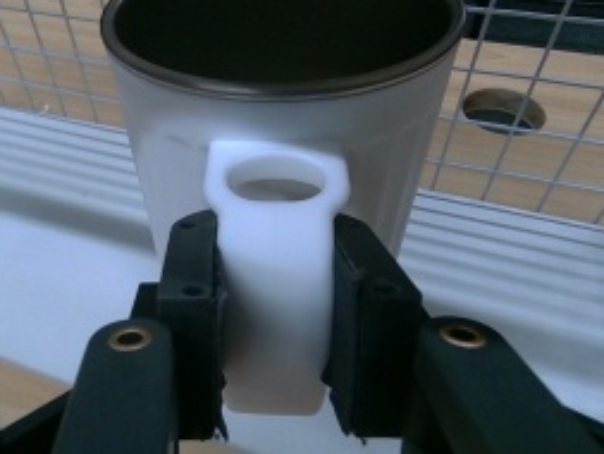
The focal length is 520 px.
> Distance between the surface at (199,261) and the white mug near (280,108) please
Answer in inches. Just the number.
1.3
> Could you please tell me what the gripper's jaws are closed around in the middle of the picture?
A mug's white handle
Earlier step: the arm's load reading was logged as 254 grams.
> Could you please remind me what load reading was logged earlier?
254 grams
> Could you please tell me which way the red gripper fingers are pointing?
The fingers are black, not red, and point away from the camera.
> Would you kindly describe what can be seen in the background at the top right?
Wire mesh over a wood-look surface with a round hole
